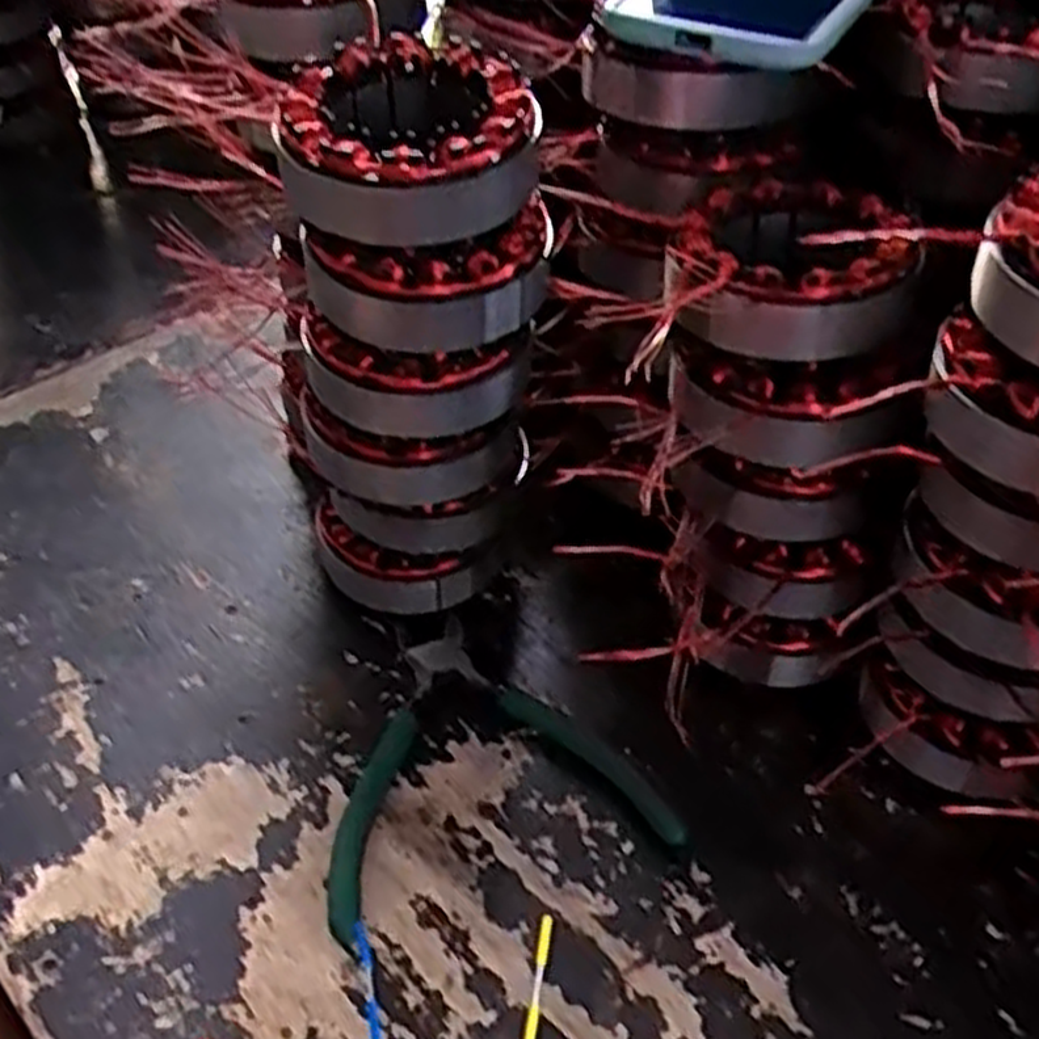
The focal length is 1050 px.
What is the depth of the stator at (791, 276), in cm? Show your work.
Edge pixels: (666, 269), (922, 269)
Real span ~ 9.2 cm
Span in the image = 922 - 666 = 256 px
Depth = focal length * real span / span in the image = 1050 * 9.2 / 256 = 37.7 cm
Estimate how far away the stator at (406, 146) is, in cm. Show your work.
Edge pixels: (273, 133), (541, 133)
Real span ~ 9.3 cm
Span in the image = 541 - 273 = 268 px
Depth = focal length * real span / span in the image = 1050 * 9.3 / 268 = 36.4 cm
